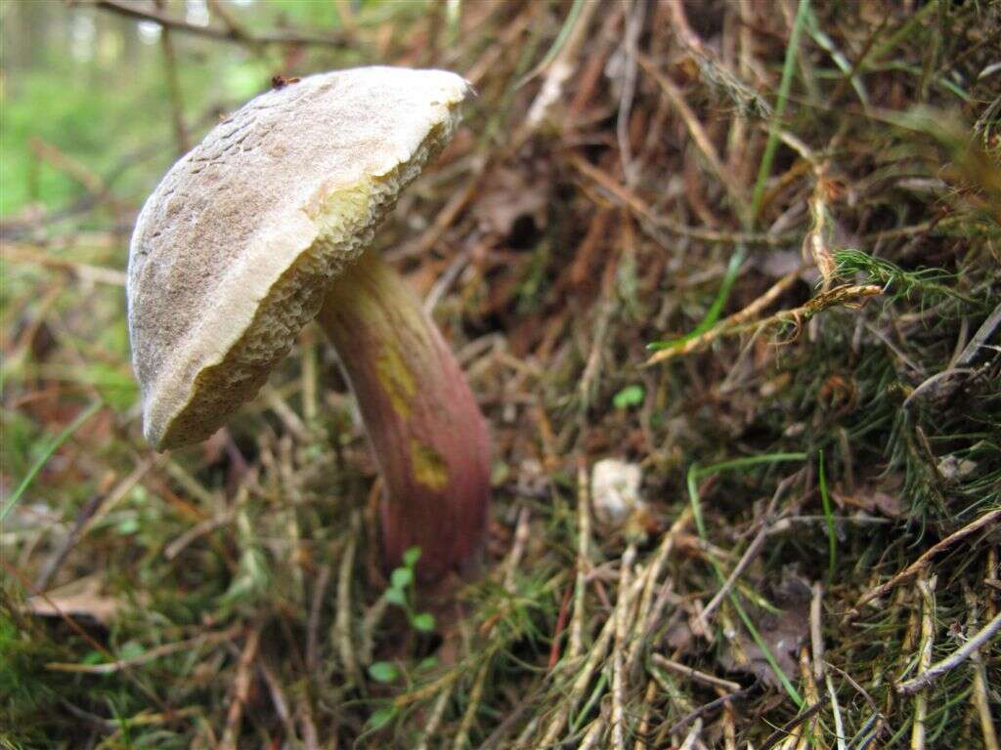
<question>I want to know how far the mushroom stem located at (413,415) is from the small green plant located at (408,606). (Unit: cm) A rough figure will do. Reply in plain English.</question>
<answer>Roughly 4 centimeters in a straight line.</answer>
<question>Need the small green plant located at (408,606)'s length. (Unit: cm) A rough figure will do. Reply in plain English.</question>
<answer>3 centimeters end to end.</answer>
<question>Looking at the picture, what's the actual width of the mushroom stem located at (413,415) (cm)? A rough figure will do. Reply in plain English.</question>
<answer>roughly 2 centimeters</answer>
